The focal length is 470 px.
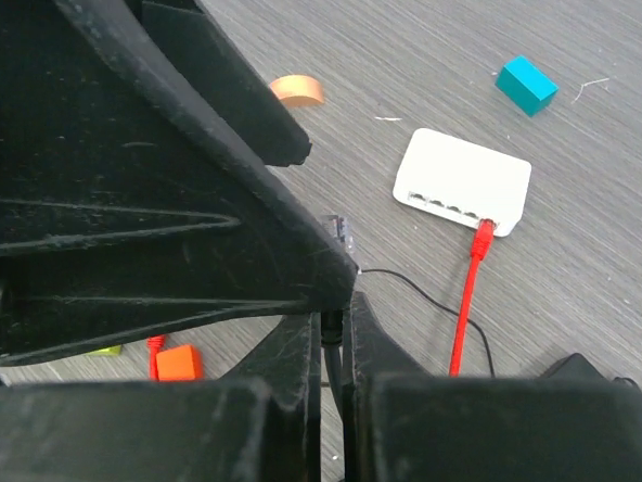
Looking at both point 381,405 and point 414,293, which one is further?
point 414,293

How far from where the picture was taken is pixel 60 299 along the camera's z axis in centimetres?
9.6

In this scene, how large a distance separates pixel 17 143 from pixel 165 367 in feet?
0.898

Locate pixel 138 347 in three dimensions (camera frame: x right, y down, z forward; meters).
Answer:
(-0.136, 0.080, 0.356)

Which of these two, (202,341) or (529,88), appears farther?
(529,88)

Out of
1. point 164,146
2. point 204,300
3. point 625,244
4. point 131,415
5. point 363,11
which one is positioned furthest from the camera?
point 363,11

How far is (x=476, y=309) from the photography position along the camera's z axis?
1.191 feet

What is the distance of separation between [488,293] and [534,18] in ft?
1.040

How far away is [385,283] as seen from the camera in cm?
37.3

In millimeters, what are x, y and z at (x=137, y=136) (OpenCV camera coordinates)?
(-32, -18, 83)

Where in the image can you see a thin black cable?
(331, 342)

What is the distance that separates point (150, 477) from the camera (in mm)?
31

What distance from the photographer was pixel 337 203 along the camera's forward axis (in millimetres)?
403

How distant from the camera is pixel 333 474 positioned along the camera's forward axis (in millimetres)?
319

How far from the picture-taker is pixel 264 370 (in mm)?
83

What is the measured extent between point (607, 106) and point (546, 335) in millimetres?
245

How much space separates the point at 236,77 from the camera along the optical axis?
16.1 centimetres

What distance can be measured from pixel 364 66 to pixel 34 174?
1.390 ft
